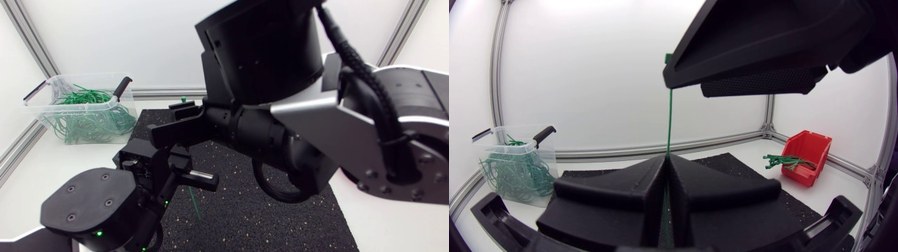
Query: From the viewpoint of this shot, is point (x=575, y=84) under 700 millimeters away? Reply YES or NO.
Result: YES.
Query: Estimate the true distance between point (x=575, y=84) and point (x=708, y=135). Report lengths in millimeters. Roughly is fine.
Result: 594
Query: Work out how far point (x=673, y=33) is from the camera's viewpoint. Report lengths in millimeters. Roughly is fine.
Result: 571
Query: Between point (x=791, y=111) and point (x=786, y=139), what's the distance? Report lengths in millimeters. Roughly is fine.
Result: 145
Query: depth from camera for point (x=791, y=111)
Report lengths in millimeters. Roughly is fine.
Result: 631
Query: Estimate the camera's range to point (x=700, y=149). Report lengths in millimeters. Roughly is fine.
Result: 646
